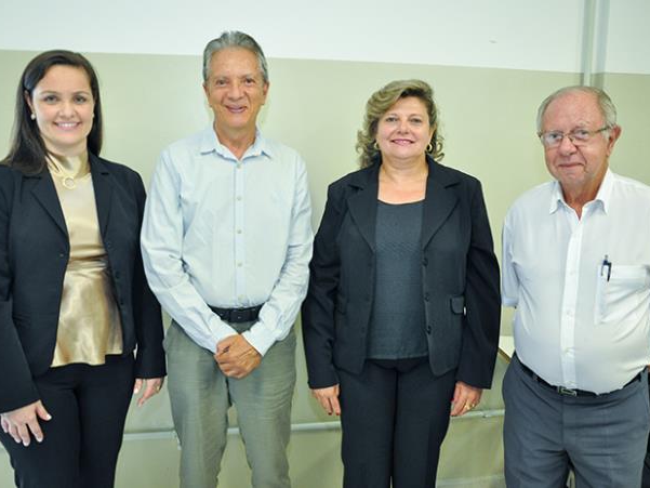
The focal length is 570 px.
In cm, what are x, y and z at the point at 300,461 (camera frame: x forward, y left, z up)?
(266, 12, -102)

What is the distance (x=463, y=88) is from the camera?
254cm

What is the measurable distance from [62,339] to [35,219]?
0.34 metres

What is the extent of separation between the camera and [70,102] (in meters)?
1.58

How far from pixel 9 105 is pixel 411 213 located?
1.64 m

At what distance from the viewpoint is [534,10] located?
2.54 m

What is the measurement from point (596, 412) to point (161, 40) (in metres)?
2.04

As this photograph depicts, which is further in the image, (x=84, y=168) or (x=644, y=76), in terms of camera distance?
(x=644, y=76)

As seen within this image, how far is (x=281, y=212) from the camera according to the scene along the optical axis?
184 centimetres

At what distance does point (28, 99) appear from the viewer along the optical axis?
1571 millimetres

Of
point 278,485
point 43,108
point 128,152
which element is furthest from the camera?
point 128,152

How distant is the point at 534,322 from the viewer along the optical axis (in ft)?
5.42

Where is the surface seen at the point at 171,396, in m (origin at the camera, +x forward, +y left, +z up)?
(1.84, 0.50, -0.50)

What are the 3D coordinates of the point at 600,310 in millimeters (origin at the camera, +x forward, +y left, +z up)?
(1562, -759, -182)

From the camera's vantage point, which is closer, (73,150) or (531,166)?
(73,150)

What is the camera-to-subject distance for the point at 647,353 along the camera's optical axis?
162 cm

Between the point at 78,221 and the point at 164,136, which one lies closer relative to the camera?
the point at 78,221

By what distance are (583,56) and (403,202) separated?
4.77 ft

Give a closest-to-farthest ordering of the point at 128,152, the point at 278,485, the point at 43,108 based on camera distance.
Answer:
the point at 43,108 < the point at 278,485 < the point at 128,152

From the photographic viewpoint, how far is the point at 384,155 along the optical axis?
1835 millimetres

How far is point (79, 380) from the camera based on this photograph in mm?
1609

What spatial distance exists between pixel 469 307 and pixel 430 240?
0.89 ft

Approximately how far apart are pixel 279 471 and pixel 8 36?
1.92 metres
